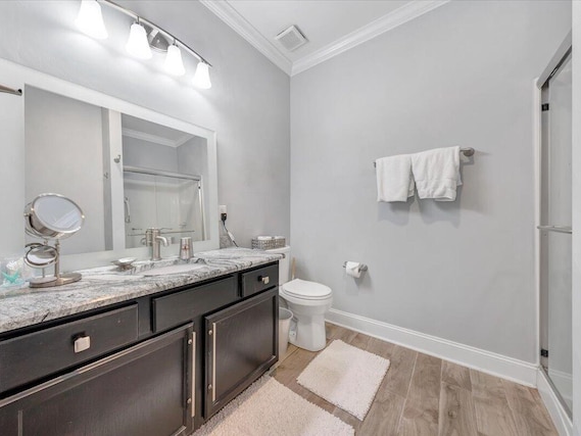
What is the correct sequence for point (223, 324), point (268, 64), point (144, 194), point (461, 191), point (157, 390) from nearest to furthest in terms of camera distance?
point (157, 390) → point (223, 324) → point (144, 194) → point (461, 191) → point (268, 64)

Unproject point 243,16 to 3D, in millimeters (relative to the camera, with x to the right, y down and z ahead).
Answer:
(-397, -1655, 1911)

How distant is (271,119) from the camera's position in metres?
2.35

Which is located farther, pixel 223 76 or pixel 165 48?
pixel 223 76

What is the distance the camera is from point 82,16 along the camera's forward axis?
109cm

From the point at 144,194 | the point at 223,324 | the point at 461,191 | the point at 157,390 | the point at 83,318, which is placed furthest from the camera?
the point at 461,191

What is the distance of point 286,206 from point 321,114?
100 cm

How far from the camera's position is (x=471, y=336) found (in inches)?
68.7

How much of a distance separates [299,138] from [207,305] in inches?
79.0

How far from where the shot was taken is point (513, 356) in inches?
63.8

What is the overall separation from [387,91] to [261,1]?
122 cm

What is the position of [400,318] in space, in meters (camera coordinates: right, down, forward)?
(0.90, 0.83, 2.00)

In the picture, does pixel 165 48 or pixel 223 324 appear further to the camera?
pixel 165 48

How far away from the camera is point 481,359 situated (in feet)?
5.58

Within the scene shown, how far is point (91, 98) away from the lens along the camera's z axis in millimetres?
1158

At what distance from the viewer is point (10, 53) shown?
3.06ft

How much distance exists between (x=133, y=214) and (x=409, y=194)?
6.34 feet

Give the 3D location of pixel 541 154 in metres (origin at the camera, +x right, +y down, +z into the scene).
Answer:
(1.52, -0.38, 1.53)

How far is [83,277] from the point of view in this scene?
38.7 inches

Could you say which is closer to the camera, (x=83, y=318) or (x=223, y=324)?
(x=83, y=318)

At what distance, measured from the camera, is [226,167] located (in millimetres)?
1894

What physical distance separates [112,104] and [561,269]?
2570 mm

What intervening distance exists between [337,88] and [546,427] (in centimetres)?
266
